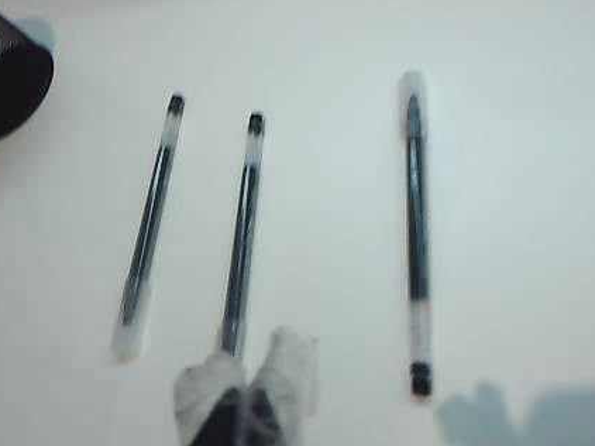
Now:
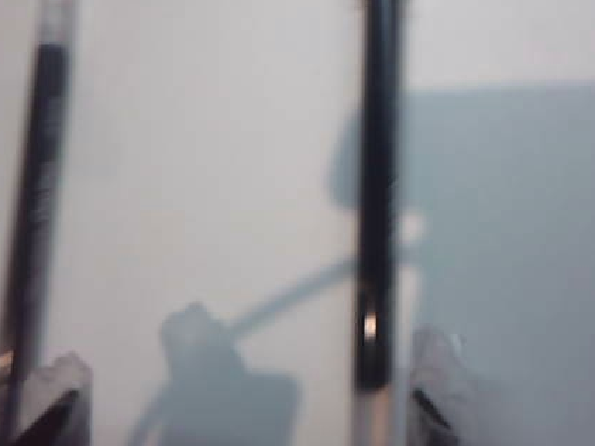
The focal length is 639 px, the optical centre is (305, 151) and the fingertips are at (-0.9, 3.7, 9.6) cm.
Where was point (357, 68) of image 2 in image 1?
[403, 171]
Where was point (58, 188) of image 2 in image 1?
[254, 231]
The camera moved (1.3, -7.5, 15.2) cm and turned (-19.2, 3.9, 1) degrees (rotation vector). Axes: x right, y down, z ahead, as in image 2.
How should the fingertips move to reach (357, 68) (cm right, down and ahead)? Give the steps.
Same point in image 1: (403, 171)
Lens distortion: small
With the camera's turn undone = (403, 171) rotated by (19.2, -3.9, -1) degrees = (360, -50)
Parallax in y = -50 - 68 = -118 px
Pixels from centre = -50 - 151 = -201 px
Depth = (focal length × move down - pixels from centre × move ahead) / parallax = (639 × (-7.5) - (-201) × 15.2) / (-118) = (-4792.5 - (-3055.2)) / (-118) = -1737.3 / (-118) = 14.7 cm
Right of the camera = (x - centre x) × depth / focal length = (357 - 305) × 14.7 / 639 = 1.2 cm
Down from the camera = (y - centre y) × depth / focal length = (68 - 151) × 14.7 / 639 = -1.9 cm
From the fingertips = (right, down, depth) - fingertips = (1.2, -1.9, 14.7) - (-0.9, 3.7, 9.6) = (2.1, -5.6, 5.1) cm
Would the fingertips close on that exact spot? no
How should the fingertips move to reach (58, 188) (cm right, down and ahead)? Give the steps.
Same point in image 1: (254, 231)
Lens distortion: small
With the camera's turn undone = (254, 231) rotated by (19.2, -3.9, -1) degrees = (208, 15)
Parallax in y = 15 - 188 = -173 px
Pixels from centre = 15 - 151 = -136 px
Depth = (focal length × move down - pixels from centre × move ahead) / parallax = (639 × (-7.5) - (-136) × 15.2) / (-173) = (-4792.5 - (-2067.2)) / (-173) = -2725.3 / (-173) = 15.8 cm
Right of the camera = (x - centre x) × depth / focal length = (58 - 305) × 15.8 / 639 = -6.1 cm
Down from the camera = (y - centre y) × depth / focal length = (188 - 151) × 15.8 / 639 = 0.9 cm
From the fingertips = (right, down, depth) - fingertips = (-6.1, 0.9, 15.8) - (-0.9, 3.7, 9.6) = (-5.2, -2.8, 6.2) cm
Would the fingertips close on that exact spot? no
